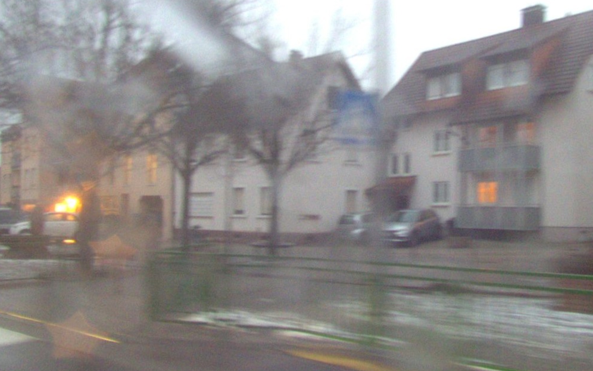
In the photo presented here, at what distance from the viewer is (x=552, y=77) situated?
26795 millimetres

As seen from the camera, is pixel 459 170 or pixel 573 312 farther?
pixel 459 170

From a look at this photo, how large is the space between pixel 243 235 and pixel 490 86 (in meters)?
14.7

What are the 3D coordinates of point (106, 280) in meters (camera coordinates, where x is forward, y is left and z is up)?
(12.63, 3.97, -1.94)

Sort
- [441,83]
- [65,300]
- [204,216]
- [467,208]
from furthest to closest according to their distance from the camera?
[204,216] → [441,83] → [467,208] → [65,300]

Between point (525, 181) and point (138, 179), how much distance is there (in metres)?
23.7

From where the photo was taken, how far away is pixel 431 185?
105 ft

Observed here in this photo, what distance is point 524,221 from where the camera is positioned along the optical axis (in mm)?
26157

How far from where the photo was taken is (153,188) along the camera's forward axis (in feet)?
123

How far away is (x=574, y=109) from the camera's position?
87.8 feet

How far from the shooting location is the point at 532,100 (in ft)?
90.0

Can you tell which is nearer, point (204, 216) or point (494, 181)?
point (494, 181)

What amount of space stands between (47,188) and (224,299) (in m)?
43.9

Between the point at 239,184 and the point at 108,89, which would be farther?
the point at 239,184

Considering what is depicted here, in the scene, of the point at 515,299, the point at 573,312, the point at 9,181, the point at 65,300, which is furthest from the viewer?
the point at 9,181

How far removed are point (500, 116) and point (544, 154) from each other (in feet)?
8.84

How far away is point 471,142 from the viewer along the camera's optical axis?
30.0 m

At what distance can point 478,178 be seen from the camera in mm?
28098

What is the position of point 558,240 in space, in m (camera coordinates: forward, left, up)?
(26.57, -12.05, -2.41)

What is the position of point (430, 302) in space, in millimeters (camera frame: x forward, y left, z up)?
(9163, -2113, -1776)

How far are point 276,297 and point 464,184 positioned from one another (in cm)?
2221

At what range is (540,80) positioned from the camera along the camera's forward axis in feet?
89.4

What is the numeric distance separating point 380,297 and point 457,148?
2241cm
